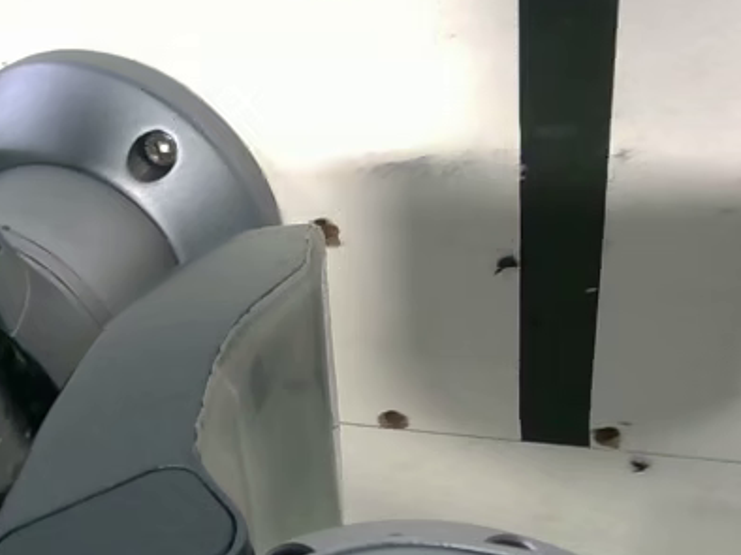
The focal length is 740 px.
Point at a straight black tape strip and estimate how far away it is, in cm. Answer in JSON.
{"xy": [567, 168], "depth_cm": 17.4}
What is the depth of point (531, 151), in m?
0.174
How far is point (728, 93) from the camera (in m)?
0.155
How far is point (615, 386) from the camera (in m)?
0.206
